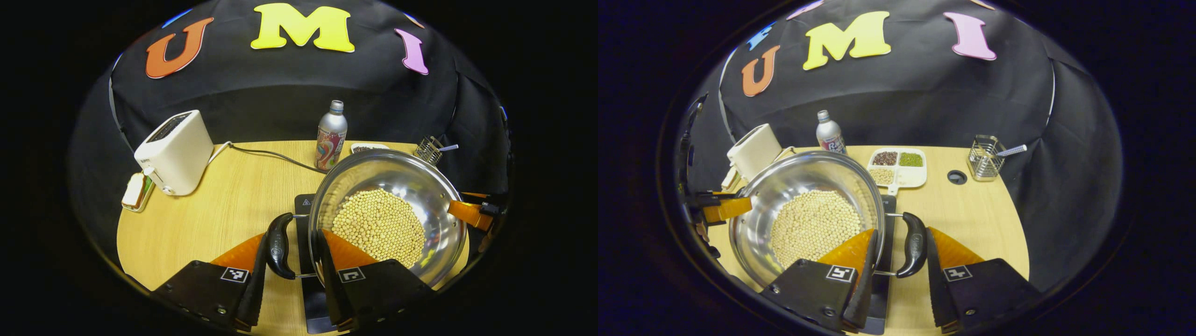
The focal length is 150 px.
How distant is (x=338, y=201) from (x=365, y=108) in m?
0.506

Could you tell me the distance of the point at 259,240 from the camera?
12.3 cm

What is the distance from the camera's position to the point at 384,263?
0.068 meters

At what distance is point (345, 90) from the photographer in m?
0.459

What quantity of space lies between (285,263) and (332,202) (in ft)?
0.365

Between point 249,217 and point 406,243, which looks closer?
point 406,243

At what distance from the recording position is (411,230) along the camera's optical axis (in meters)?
0.181

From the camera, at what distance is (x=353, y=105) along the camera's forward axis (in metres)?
0.505

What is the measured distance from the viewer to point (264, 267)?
8.9 cm

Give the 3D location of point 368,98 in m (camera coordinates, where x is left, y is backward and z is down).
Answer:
(-0.281, -0.480, -0.330)

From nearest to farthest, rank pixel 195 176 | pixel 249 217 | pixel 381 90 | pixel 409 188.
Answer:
1. pixel 409 188
2. pixel 249 217
3. pixel 195 176
4. pixel 381 90

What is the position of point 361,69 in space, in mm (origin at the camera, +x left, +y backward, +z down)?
(-232, -388, -426)

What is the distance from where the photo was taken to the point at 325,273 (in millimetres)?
78

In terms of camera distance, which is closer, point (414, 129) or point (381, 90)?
point (381, 90)

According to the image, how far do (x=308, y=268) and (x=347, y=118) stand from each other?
581mm

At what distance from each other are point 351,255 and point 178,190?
0.373m

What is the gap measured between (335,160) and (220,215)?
30.1 cm

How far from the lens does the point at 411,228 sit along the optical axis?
185 mm

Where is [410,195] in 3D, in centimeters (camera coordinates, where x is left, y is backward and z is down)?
(-21.1, -21.9, 5.2)

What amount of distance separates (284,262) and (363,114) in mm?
627

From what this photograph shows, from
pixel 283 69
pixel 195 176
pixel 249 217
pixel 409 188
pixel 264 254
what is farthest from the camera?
pixel 283 69

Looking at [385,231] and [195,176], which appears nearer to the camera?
[385,231]

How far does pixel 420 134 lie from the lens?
0.637 m
